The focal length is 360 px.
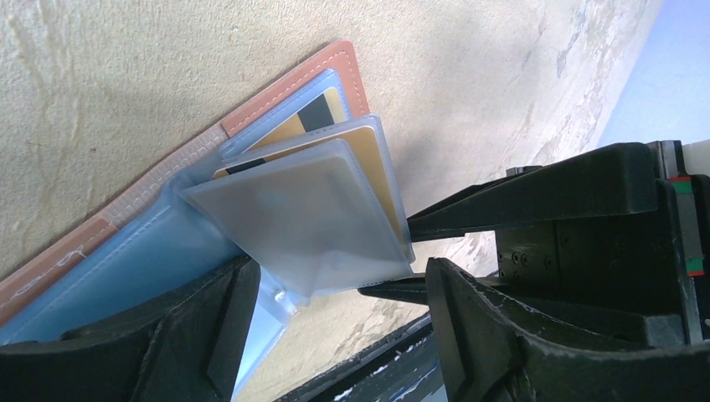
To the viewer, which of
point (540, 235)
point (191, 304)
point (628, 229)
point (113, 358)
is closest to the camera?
point (113, 358)

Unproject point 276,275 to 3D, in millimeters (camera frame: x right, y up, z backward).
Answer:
(-35, -31, -152)

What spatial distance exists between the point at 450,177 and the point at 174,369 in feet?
0.71

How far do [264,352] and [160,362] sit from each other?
12.0 centimetres

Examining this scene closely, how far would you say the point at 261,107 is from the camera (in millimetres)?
130

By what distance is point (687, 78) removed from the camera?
0.56 m

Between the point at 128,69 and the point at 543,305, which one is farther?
the point at 543,305

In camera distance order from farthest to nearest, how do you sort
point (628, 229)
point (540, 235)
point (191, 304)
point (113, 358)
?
point (540, 235), point (628, 229), point (191, 304), point (113, 358)

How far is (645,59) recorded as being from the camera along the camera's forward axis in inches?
23.32

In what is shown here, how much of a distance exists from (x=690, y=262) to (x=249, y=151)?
142 millimetres

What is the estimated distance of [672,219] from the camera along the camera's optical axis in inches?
4.16

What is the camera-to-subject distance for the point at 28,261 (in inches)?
3.87

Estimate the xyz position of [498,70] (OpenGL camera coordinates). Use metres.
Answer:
(0.096, 0.091, -0.249)

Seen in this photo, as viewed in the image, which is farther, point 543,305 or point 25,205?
point 543,305

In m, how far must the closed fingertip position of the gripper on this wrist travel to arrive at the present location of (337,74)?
0.08

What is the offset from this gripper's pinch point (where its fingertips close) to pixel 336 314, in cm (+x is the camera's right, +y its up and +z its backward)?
(-0.7, -4.6, -7.9)

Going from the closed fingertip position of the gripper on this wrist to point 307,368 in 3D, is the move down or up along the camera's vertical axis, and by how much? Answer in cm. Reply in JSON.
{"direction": "down", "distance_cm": 8.1}

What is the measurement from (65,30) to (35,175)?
3.7 centimetres

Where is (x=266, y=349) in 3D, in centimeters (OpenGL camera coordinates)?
(-4.8, -7.6, -18.7)

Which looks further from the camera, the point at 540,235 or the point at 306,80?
the point at 540,235

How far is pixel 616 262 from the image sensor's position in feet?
0.41

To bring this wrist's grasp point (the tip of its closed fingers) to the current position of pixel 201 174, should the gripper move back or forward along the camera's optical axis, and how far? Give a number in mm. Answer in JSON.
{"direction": "back", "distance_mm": 25}

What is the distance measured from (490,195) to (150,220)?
123 millimetres

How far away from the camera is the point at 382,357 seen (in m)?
0.31

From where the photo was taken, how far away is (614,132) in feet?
2.06

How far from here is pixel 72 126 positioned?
3.66 inches

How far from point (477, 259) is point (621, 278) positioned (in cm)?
27.3
